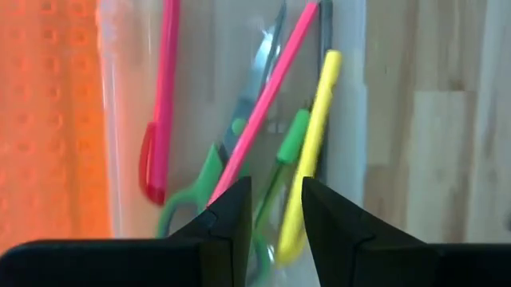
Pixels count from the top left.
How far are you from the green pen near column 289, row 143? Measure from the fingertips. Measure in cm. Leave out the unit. 5.2
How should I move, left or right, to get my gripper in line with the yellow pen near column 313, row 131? right
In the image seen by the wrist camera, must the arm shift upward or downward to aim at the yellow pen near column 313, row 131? up
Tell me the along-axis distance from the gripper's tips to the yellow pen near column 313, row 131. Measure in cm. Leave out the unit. 5.1
